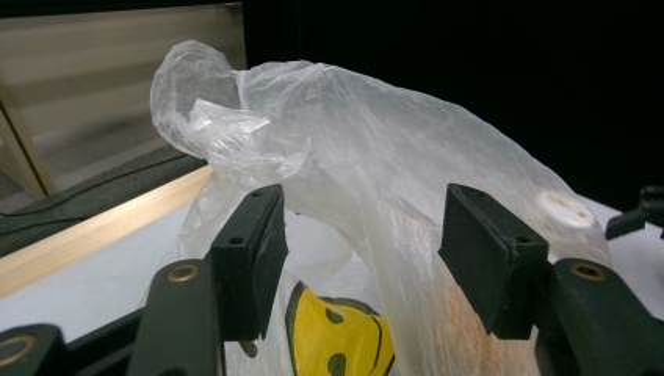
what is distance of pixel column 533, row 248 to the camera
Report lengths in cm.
approximately 6.8 cm

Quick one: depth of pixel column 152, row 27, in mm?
approximately 1328 mm

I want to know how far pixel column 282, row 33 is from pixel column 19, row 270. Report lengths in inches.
approximately 50.6 in

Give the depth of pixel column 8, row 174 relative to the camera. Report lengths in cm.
approximately 132.3 cm

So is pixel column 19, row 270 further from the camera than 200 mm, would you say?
yes

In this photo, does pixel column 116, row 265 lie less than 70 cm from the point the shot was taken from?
yes

